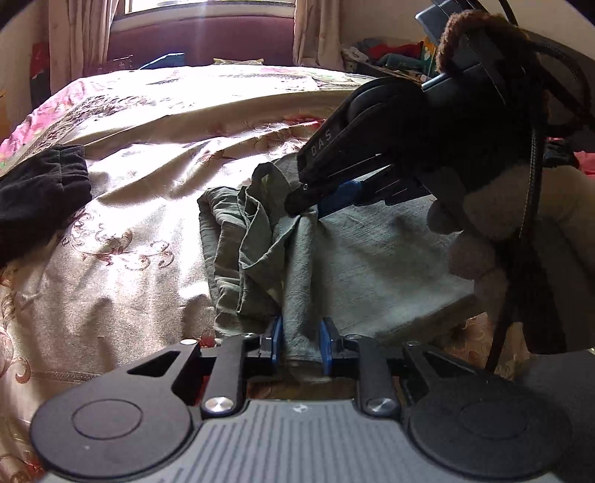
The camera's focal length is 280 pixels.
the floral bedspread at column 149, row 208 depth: 24.6 centimeters
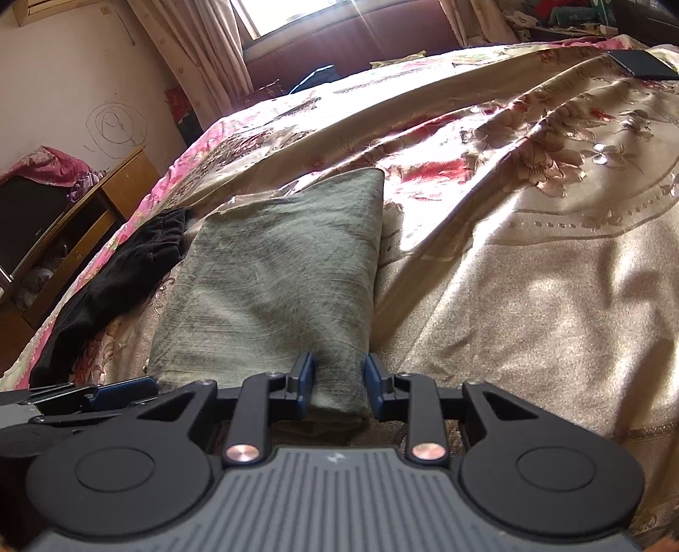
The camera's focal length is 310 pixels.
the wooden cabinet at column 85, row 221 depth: 105.7 centimeters
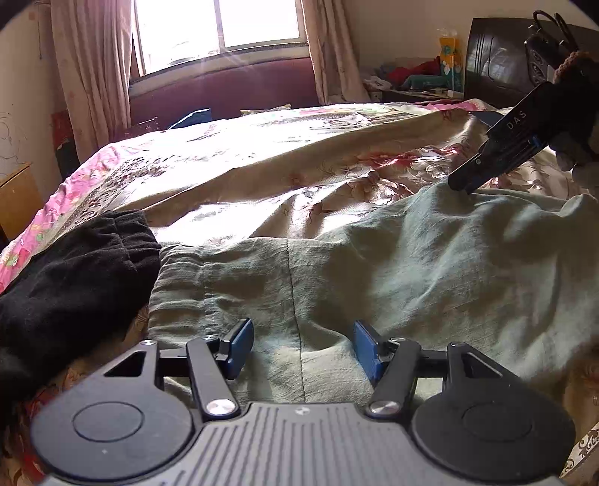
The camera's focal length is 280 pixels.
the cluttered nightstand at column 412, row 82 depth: 137.0 centimeters
